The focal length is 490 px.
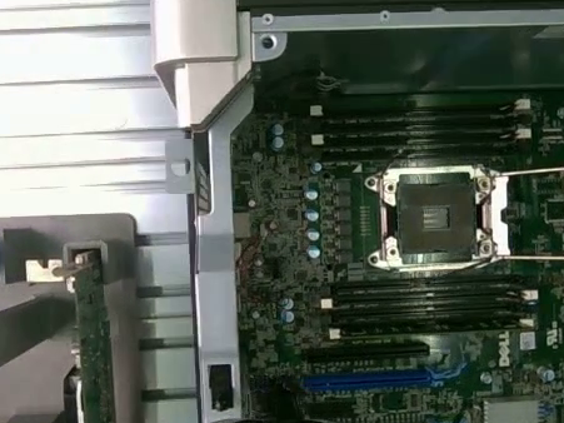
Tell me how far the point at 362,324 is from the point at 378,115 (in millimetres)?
151

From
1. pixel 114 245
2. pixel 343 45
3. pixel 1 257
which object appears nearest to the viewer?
pixel 343 45

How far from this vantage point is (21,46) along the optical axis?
363mm

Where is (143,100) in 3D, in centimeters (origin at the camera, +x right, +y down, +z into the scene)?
(-10.5, -8.3, 37.0)

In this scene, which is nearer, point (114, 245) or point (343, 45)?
point (343, 45)

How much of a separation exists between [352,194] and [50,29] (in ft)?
0.843

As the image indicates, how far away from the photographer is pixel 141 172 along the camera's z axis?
370mm

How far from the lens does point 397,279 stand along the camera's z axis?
36.4 centimetres

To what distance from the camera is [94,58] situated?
0.367 meters

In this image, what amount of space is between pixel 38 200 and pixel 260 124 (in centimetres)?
17.8

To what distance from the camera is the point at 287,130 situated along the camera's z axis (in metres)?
0.360

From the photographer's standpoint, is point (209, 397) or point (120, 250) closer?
point (209, 397)

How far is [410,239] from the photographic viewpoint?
365 mm

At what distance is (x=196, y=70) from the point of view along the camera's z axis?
209mm

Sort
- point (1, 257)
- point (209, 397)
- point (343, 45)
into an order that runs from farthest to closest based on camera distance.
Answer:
point (1, 257) → point (343, 45) → point (209, 397)

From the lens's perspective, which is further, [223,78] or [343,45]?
[343,45]

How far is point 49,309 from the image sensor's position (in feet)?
1.155

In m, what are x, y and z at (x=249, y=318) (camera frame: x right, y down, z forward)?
(-0.024, 0.078, 0.354)

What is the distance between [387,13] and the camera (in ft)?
0.709

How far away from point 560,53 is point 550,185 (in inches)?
4.57

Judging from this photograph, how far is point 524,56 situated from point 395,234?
13.7 centimetres

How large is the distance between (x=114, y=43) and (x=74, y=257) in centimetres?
16.4

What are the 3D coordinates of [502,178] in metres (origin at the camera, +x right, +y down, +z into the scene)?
(0.156, -0.023, 0.361)
